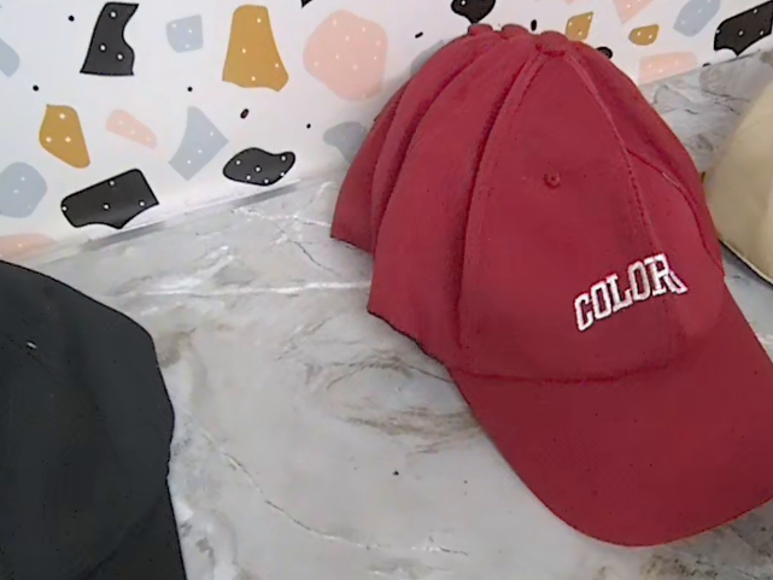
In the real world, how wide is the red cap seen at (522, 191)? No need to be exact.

166 mm wide.

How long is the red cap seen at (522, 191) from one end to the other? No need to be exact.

It's 265 mm long.

